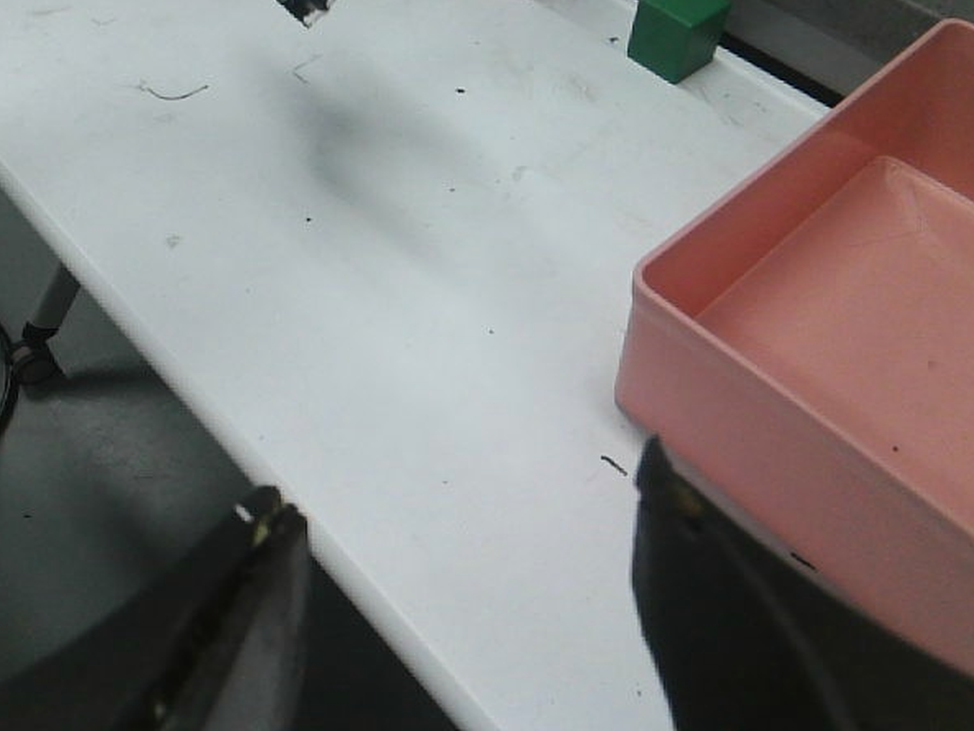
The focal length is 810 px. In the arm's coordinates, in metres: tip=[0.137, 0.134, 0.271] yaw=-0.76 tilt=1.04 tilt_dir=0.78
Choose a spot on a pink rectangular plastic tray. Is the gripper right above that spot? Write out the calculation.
Pink rectangular plastic tray: pixel (804, 345)
Spot straight below the gripper: below the picture
Offset right in the picture: about 0.207 m
Offset up in the picture: about 0.228 m
Picture right, in the arm's axes = (cos(yaw), sin(yaw)) = (cos(-0.76), sin(-0.76)) = (0.725, -0.689)
Picture up, in the arm's axes = (-sin(yaw), cos(yaw)) = (0.689, 0.725)
Move = offset right * picture right + offset up * picture up = 0.207 * (0.725, -0.689) + 0.228 * (0.689, 0.725) = (0.307, 0.023) m
Goal = tip + move = (0.137, 0.134) + (0.307, 0.023) = (0.444, 0.157) m
Distance to move = sqrt(0.307^2 + 0.023^2) = 0.308 m
Lined up (within 0.02 m)? 0.308 >= 0.02, so no
